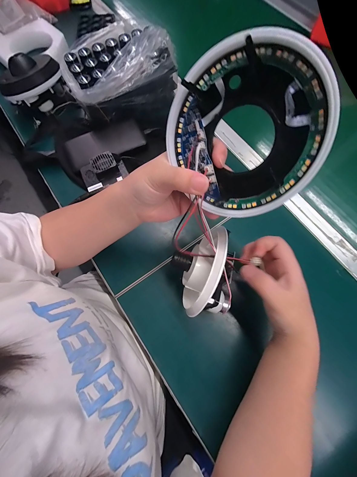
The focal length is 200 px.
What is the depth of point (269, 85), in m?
0.161
